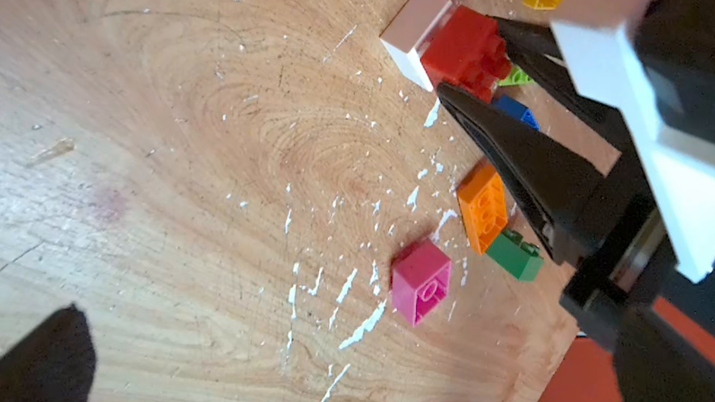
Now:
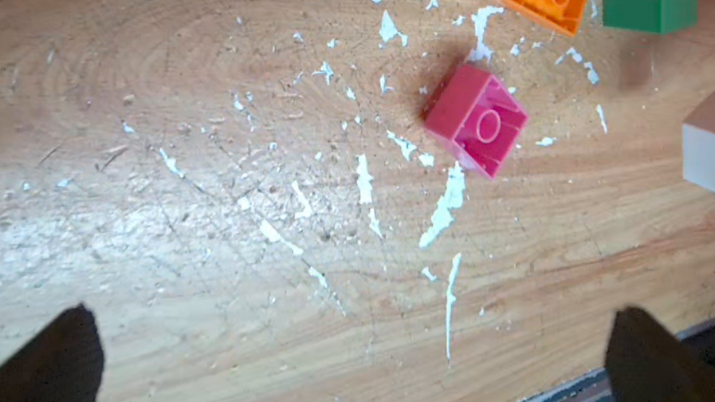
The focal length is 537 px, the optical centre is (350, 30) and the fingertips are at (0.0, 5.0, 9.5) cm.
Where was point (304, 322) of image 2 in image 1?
[263, 368]
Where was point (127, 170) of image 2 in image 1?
[270, 213]
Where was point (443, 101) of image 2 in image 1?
[412, 260]
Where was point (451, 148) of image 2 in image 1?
[393, 290]
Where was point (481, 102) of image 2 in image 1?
[438, 275]
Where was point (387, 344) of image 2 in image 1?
out of view
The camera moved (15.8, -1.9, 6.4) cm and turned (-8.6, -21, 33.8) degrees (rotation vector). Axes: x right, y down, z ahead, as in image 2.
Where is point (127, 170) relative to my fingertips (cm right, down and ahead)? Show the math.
Same point in image 1: (270, 213)
Lens distortion: small
Without the rotation = (270, 213) rotated by (8.6, 21, -33.8) degrees = (552, 93)
Shift in x = 552 - 127 = 425 px
Pixels from centre = 552 - 350 = 202 px
Depth = (focal length * move right - pixels from centre * move ahead) / shift = (537 * 15.8 - 202 * 6.4) / 425 = (8484.6 - 1292.8) / 425 = 7191.8 / 425 = 16.9 cm
Right of the camera ~ -7.0 cm
Down from the camera ~ 4.1 cm
Offset = (right, down, depth) - fingertips = (-7.0, 4.1, 16.9) - (0.0, 5.0, 9.5) = (-7.0, -0.9, 7.4) cm
Between the fingers? no
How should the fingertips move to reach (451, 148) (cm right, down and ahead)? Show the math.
Same point in image 1: (393, 290)
Lens distortion: small
Without the rotation = (393, 290) rotated by (8.6, 21, -33.8) degrees = (722, 98)
Shift in x = 722 - 451 = 271 px
Pixels from centre = 722 - 350 = 372 px
Depth = (focal length * move right - pixels from centre * move ahead) / shift = (537 * 15.8 - 372 * 6.4) / 271 = (8484.6 - 2380.8) / 271 = 6103.8 / 271 = 22.5 cm
Right of the camera ~ 4.2 cm
Down from the camera ~ 4.6 cm
Offset = (right, down, depth) - fingertips = (4.2, 4.6, 22.5) - (0.0, 5.0, 9.5) = (4.2, -0.4, 13.0) cm
Between the fingers? no
